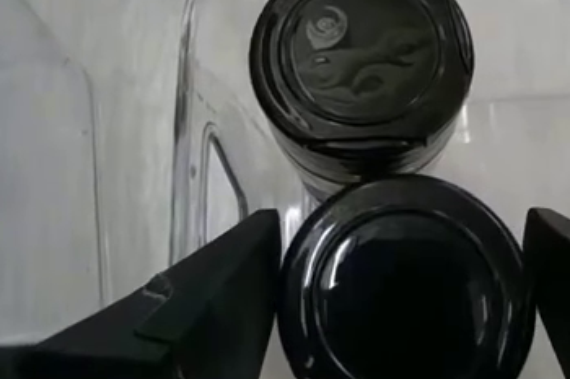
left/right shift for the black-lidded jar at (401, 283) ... 0.4cm to the left
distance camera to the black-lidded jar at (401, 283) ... 8.9cm
